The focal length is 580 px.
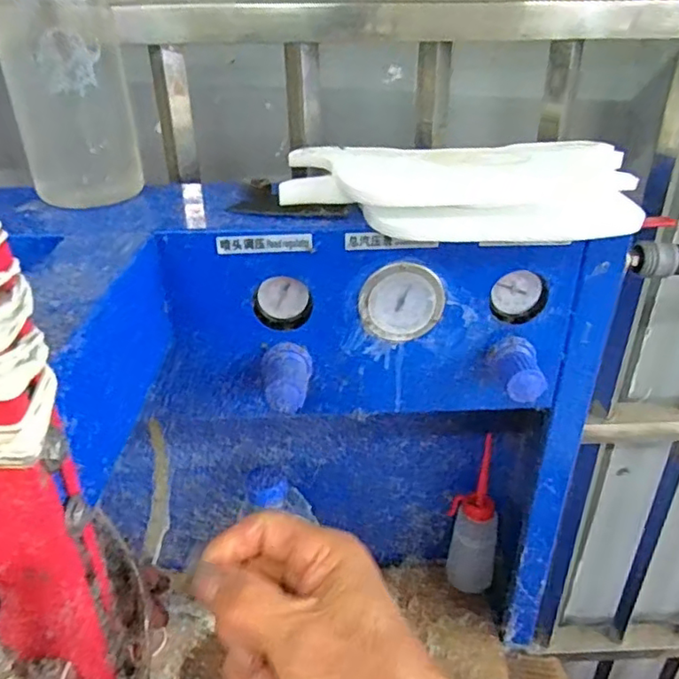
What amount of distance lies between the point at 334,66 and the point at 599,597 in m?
0.741

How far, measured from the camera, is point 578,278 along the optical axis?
1.311 ft

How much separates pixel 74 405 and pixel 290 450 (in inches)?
14.19

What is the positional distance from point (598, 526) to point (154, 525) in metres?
0.585

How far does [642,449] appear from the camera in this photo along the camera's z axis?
67.0 cm

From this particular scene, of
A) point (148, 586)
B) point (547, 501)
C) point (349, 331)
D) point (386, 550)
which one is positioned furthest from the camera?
point (386, 550)

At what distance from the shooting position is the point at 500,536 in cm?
62.3

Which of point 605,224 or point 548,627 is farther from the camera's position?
point 548,627

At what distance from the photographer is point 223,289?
1.276ft

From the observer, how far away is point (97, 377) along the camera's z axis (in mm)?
277

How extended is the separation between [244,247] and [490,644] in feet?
1.558

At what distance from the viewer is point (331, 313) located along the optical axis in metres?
0.403

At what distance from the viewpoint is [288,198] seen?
1.272ft

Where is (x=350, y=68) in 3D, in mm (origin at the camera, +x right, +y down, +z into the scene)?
(11, -264, 567)

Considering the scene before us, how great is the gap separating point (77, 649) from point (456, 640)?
0.436 meters

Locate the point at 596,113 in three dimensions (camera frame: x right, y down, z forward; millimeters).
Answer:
(265, -233, 601)

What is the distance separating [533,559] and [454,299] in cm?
27.8

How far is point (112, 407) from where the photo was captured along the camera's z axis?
29.2 centimetres

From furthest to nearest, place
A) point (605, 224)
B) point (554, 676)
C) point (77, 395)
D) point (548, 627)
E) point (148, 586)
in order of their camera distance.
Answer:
point (548, 627) > point (554, 676) > point (605, 224) > point (148, 586) > point (77, 395)

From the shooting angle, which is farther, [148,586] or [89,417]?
[148,586]

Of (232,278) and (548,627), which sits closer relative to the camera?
(232,278)

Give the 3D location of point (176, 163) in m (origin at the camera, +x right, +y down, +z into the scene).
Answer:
(-0.130, -0.141, 0.465)

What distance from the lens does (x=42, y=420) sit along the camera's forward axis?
21.5cm
